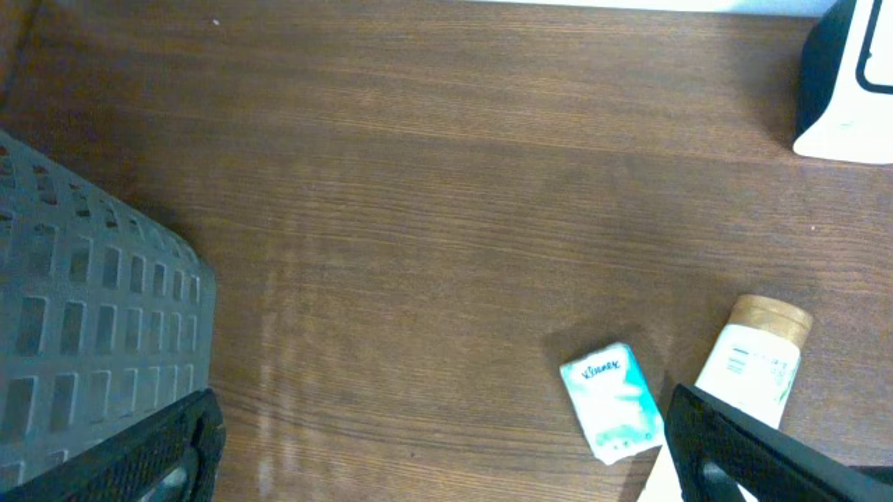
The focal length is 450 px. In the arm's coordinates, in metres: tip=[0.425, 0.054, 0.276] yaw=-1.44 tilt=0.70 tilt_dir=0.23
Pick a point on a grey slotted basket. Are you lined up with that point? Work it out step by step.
Grey slotted basket: pixel (106, 280)
Going straight down, the gripper lands at: (475, 376)
Gap right in the picture ≈ -0.209 m
Gap up in the picture ≈ 0.055 m
Picture right, in the arm's axes = (cos(yaw), sin(yaw)) = (cos(-1.44), sin(-1.44)) = (0.130, -0.991)
Picture up, in the arm's axes = (-sin(yaw), cos(yaw)) = (0.991, 0.130)
Move = gap right × picture right + gap up × picture up = -0.209 × (0.130, -0.991) + 0.055 × (0.991, 0.130) = (0.027, 0.214) m
Target = tip + move = (0.425, 0.054) + (0.027, 0.214) = (0.452, 0.268) m
Distance to move = √(0.027² + 0.214²) = 0.216 m
Lined up (within 0.02 m)? 0.216 ≥ 0.02, so no
